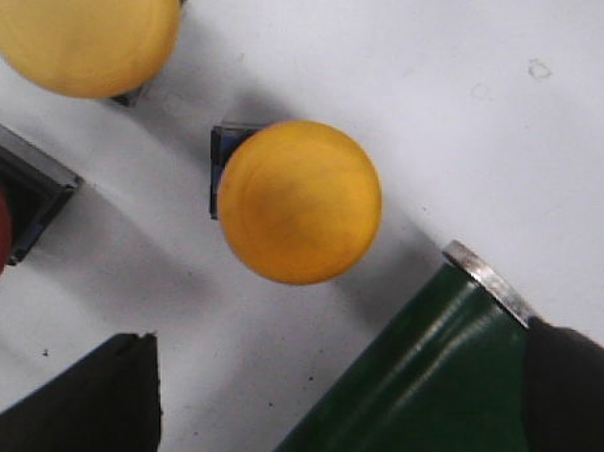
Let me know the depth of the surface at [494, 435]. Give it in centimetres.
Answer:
16.9 centimetres
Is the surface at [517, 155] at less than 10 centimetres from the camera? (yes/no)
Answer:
no
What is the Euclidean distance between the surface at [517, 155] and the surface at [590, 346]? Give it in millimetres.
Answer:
139 millimetres
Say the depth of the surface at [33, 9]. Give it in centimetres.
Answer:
13.0 centimetres
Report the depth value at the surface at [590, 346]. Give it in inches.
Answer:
4.1 inches
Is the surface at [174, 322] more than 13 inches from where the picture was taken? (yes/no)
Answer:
no
